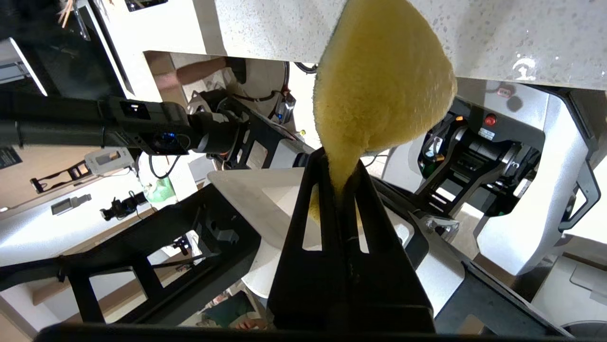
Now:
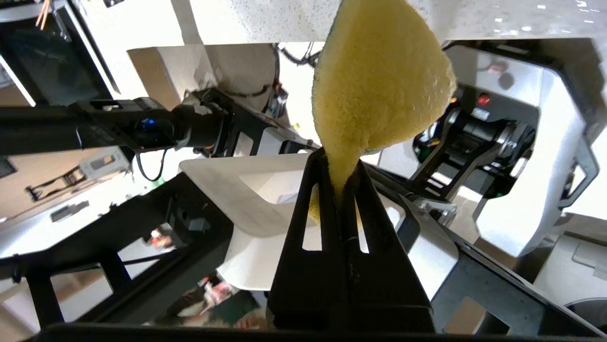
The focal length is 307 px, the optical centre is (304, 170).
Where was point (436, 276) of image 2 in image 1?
[443, 293]
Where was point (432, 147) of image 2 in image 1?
[437, 163]
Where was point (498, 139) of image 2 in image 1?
[502, 159]
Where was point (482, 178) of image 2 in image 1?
[485, 196]
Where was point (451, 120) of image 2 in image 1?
[457, 138]
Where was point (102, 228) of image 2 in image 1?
[136, 233]
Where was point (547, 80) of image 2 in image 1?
[553, 106]
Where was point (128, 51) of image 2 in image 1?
[144, 52]
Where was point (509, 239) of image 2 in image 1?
[508, 257]
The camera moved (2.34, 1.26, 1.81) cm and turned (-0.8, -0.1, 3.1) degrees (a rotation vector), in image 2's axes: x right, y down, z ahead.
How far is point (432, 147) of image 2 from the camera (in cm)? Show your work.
In image 1: (437, 163)
Lens distortion: small
With the camera's turn undone = (437, 163) rotated by (0.8, 0.1, -3.1) degrees = (437, 151)
Shift in x = 437 − 432 = 5 px, too small to triangulate
Depth by eye ≈ 99.6 cm
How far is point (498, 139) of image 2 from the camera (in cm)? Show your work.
In image 1: (502, 159)
Lens distortion: small
With the camera's turn undone = (502, 159) rotated by (0.8, 0.1, -3.1) degrees = (502, 144)
Shift in y = 144 − 139 = 5 px, too small to triangulate
Depth by eye ≈ 86.0 cm
